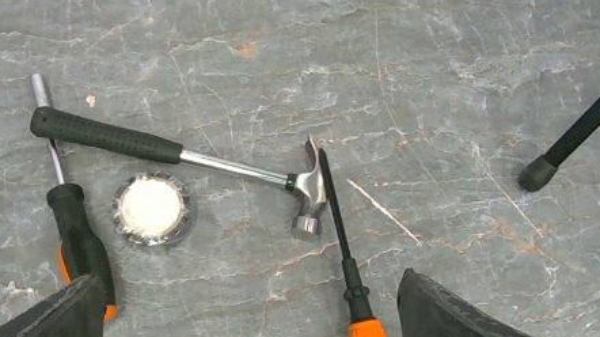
(1) With pixel rows counted downward from the top edge, which has the larger row number, the hammer near x=57, y=125 or the screwdriver near x=80, y=254?
Solution: the screwdriver
(2) Which word, left or right, makes 'the screwdriver near x=80, y=254 is not to the ___ of the gripper' true from the camera's view?
Solution: right
